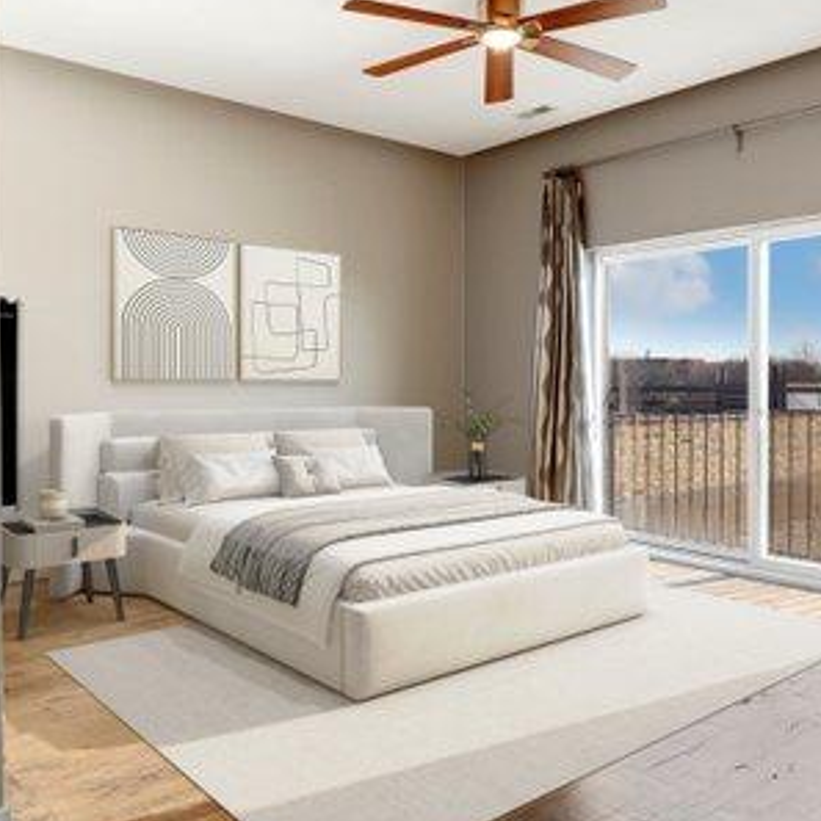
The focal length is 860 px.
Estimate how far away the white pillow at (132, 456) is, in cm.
496.7
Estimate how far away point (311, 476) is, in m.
5.012
